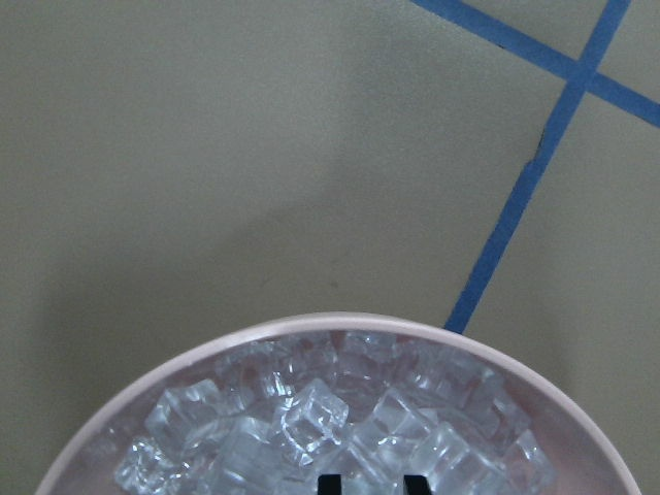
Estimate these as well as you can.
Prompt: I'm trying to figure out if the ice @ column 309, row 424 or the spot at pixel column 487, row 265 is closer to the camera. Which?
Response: the ice @ column 309, row 424

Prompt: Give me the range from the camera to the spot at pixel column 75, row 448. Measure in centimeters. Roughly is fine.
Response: 13 cm

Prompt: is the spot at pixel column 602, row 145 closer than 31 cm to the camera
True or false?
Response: true

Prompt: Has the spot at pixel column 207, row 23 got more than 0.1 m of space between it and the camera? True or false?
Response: true

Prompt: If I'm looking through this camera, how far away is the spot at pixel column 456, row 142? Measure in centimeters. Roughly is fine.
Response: 23 cm

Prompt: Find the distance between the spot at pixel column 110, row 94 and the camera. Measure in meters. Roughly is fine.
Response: 0.22 m

